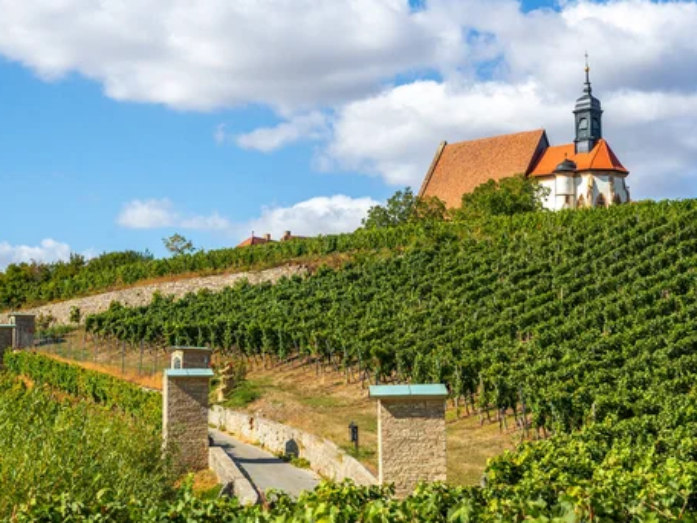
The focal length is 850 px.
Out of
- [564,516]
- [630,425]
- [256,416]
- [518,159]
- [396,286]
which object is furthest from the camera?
[518,159]

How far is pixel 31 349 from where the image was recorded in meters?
36.3

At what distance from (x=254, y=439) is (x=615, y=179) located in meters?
50.5

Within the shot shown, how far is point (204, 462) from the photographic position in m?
16.4

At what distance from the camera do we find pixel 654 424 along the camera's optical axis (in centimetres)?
1688

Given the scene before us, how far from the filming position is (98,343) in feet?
133

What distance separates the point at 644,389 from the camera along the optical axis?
2080cm

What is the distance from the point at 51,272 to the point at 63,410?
143 feet

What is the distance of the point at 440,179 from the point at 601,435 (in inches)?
2129

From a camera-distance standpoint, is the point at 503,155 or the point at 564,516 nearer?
the point at 564,516

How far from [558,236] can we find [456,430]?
20.6 m

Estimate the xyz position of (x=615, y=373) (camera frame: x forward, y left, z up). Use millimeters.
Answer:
(21685, -6779, -2858)

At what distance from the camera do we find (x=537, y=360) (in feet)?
79.0

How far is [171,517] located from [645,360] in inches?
736

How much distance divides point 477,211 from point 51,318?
26546 millimetres

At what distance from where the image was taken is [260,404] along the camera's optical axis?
25481 millimetres

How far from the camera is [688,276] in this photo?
98.4 feet

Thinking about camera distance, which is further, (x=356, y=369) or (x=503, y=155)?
(x=503, y=155)

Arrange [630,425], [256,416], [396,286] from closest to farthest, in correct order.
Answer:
[630,425], [256,416], [396,286]

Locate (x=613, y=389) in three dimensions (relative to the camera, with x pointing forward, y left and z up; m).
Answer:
(20.58, -6.40, -3.08)

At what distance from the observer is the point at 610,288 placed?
31.2 meters

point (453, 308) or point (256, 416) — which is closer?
point (256, 416)

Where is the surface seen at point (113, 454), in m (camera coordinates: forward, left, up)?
(11.54, 3.23, -2.66)
